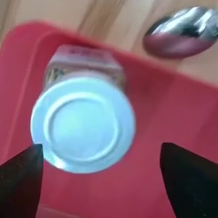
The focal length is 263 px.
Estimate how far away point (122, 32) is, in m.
0.201
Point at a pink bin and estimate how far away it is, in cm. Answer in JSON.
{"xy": [197, 129], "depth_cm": 22.8}
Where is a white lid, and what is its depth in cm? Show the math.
Pixel: (82, 124)
Opposite edges: (54, 84), (112, 164)
Size in pixels = sqrt((112 - 54)**2 + (164 - 84)**2) = 99 px
Actual size ~ 4.3 cm
Distance = focal length * actual size / size in pixels = 263 * 4.3 / 99 = 11.4 cm
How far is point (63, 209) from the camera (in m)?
0.265
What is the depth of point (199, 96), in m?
0.217
